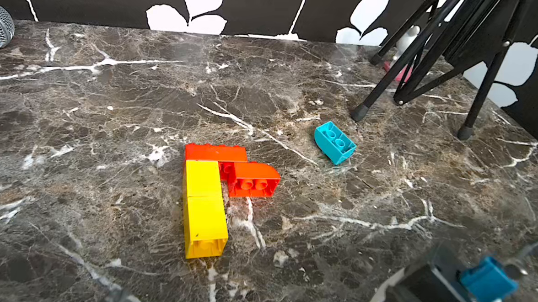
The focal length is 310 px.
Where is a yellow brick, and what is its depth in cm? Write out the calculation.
Pixel: (206, 234)
Edge pixels: (184, 227), (226, 224)
Size in the image = √((226 − 184)² + (227 − 224)²) = 42 px
Actual size ≈ 3.4 cm
Distance from the camera = focal length × actual size ÷ size in the image = 310 × 3.4 ÷ 42 = 25.1 cm
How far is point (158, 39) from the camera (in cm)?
47.9
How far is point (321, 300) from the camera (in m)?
0.27
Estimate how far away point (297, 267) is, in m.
0.29
